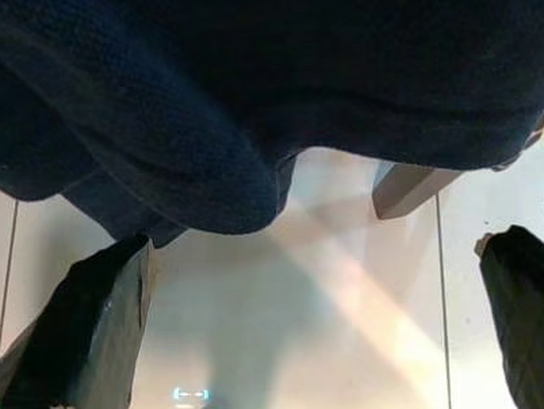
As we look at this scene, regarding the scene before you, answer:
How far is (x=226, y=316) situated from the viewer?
659mm

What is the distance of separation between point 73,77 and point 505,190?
696mm

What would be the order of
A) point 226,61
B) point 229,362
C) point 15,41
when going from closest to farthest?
point 15,41, point 226,61, point 229,362

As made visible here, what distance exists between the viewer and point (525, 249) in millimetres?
100

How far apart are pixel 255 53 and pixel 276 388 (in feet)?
1.961

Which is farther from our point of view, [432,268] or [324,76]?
[432,268]

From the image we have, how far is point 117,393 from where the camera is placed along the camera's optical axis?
0.086m

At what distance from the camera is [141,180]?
10.4 cm

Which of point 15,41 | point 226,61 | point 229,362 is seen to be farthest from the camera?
point 229,362

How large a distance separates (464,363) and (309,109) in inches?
24.24

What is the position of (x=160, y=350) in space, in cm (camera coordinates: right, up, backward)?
(-13.1, -17.1, -64.9)

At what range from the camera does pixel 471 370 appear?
656 mm

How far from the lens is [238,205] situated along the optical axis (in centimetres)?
12.2

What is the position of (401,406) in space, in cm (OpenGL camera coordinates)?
(15.0, -23.4, -64.4)

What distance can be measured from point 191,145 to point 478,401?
2.142 feet

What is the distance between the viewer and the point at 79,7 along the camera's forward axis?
0.249 feet

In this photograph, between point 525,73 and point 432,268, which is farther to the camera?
point 432,268

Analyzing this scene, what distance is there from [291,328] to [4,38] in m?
0.609

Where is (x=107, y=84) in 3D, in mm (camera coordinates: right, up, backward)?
(-25, 19, -84)

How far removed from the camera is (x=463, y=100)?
0.319 ft

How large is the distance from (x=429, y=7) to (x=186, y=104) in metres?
0.043

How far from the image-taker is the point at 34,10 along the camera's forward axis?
0.073 meters

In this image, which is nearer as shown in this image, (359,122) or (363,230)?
(359,122)
